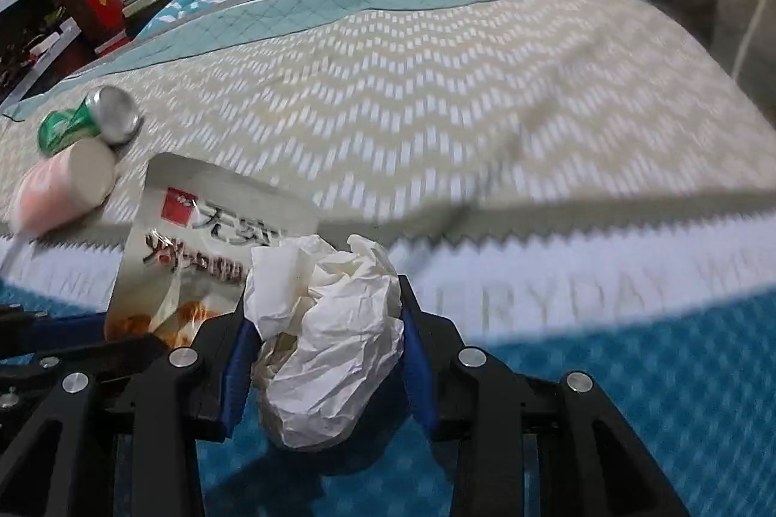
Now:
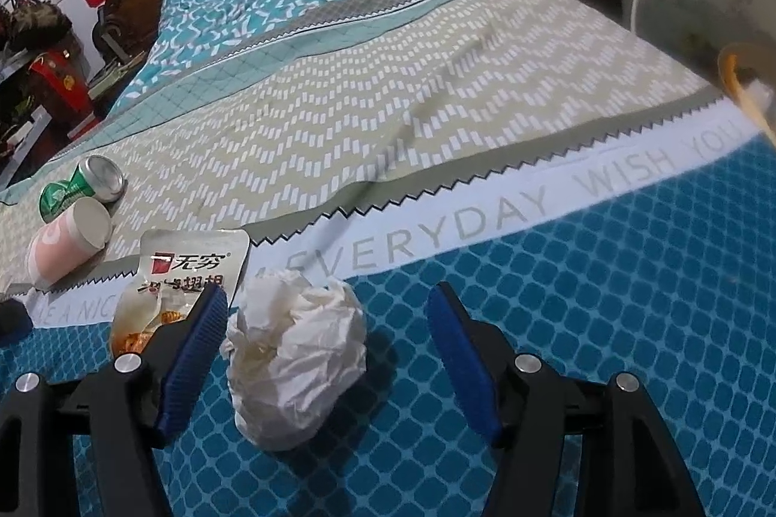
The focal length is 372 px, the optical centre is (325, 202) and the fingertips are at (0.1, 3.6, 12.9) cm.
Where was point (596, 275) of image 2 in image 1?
[696, 393]
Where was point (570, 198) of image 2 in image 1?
[689, 290]
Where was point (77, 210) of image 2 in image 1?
[75, 154]
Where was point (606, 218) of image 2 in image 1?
[718, 325]
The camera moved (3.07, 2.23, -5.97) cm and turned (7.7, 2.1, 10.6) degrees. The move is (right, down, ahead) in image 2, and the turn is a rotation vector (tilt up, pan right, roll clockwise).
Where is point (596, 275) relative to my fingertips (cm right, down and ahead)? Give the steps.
Same point in image 1: (696, 393)
Lens distortion: too large to triangulate
Estimated depth ≈ 12.4 cm
Right of the camera ≈ 11.4 cm
Down from the camera ≈ 3.1 cm
Offset = (right, down, depth) - fingertips = (11.4, 3.1, 12.4) - (0.1, 3.6, 12.9) = (11.3, -0.5, -0.5) cm
Between the fingers? no
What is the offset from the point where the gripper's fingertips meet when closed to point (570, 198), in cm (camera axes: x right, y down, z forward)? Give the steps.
Same point in image 1: (689, 290)
Lens distortion: too large to triangulate
Estimated depth ≈ 15.4 cm
Right of the camera ≈ 12.0 cm
Down from the camera ≈ -0.2 cm
Offset = (right, down, depth) - fingertips = (12.0, -0.2, 15.4) - (0.1, 3.6, 12.9) = (11.9, -3.8, 2.5) cm
Between the fingers? no
